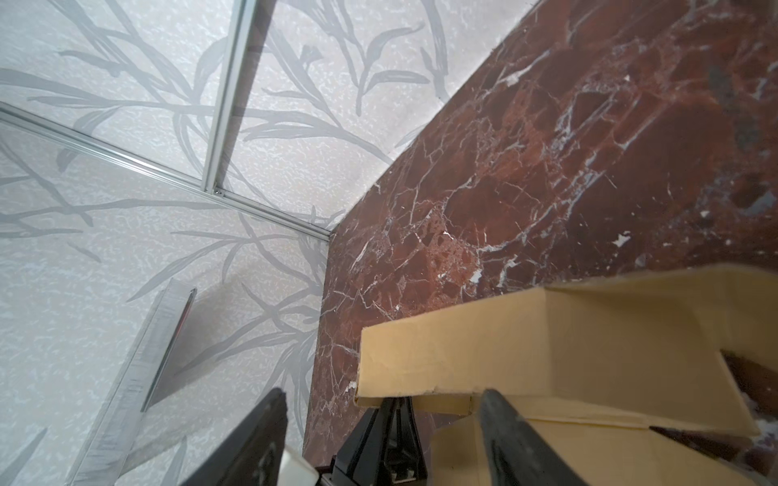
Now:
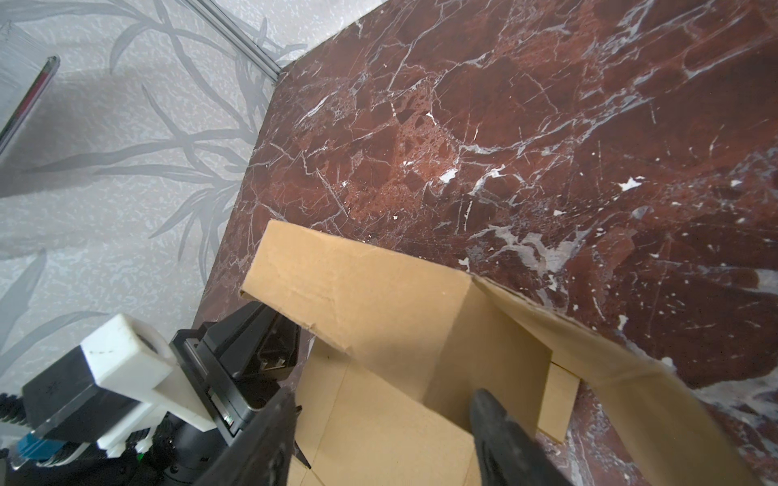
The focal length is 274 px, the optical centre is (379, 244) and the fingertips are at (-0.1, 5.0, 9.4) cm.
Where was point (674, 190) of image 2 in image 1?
[659, 233]
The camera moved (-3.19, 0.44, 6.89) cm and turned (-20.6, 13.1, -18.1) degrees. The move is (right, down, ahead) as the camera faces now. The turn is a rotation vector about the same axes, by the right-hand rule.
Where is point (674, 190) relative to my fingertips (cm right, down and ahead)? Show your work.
Match in image 1: (659, 233)
Lens distortion: small
With the camera's turn undone = (659, 233) rotated by (20.6, -13.1, 18.1) degrees = (564, 210)
Disparity in x = 564 - 674 = -110 px
Pixels from centre = 564 - 379 = 185 px
Depth = (focal length × move right - pixels from centre × move ahead) / disparity = (274 × (-3.19) - 185 × 6.89) / (-110) = (-874.06 - 1274.65) / (-110) = -2148.71 / (-110) = 19.5 cm
Right of the camera ≈ 21.1 cm
Down from the camera ≈ -3.7 cm
Offset = (right, down, depth) - fingertips = (21.1, -3.7, 19.5) - (-0.1, 5.0, 9.4) = (21.2, -8.7, 10.1) cm
If I closed now, would that point be between the fingertips? no
